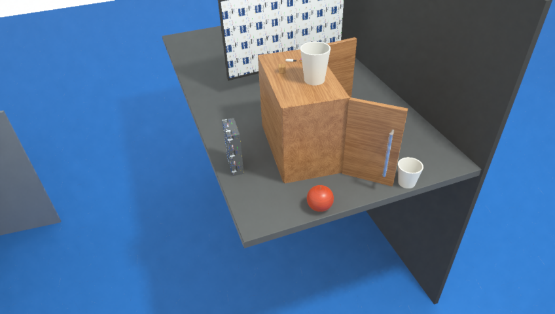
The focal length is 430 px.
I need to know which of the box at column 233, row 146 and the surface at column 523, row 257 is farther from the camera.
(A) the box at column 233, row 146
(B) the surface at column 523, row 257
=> B
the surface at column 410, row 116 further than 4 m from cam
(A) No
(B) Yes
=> A
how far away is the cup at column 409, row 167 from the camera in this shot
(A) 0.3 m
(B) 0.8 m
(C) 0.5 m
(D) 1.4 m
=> D
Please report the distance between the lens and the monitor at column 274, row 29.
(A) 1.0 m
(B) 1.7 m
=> B
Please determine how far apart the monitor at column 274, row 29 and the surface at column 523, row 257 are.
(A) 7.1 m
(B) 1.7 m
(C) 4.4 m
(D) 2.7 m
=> B
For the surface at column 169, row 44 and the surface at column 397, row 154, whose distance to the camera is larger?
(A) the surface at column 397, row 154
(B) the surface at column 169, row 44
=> B
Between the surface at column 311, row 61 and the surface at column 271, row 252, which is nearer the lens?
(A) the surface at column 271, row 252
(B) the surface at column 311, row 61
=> B
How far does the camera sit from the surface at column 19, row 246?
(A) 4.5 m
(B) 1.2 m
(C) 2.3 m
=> C
